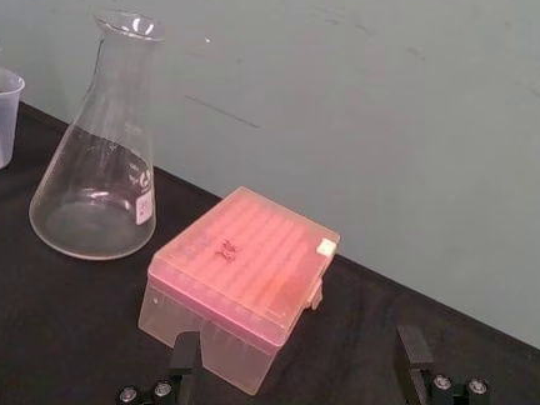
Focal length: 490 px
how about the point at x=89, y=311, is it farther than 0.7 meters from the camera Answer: no
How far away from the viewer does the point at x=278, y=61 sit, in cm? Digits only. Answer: 64.8
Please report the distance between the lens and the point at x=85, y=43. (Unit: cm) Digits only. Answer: 73.6
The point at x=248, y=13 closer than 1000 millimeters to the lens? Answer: yes
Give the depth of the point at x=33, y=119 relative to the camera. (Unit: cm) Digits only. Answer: 45.8
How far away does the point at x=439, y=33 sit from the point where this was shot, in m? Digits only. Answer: 0.572
